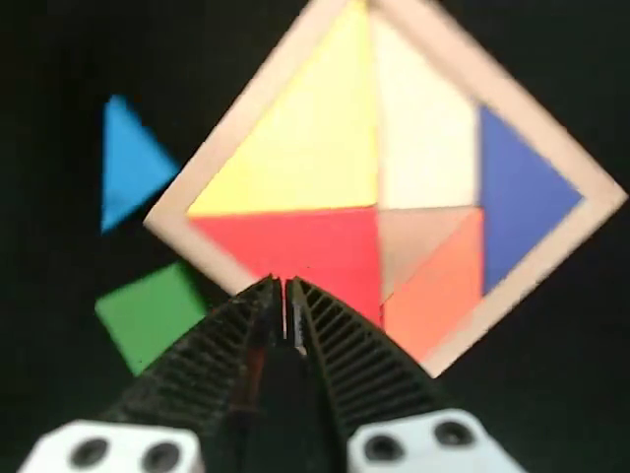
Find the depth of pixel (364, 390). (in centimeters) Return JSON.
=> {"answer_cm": 8.8}
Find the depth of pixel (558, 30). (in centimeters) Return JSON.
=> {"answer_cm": 15.2}
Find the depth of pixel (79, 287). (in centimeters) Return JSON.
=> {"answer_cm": 17.5}
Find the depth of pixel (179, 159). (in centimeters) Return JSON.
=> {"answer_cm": 16.5}
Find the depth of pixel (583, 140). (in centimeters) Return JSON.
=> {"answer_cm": 15.8}
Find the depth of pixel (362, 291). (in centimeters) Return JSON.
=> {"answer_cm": 16.4}
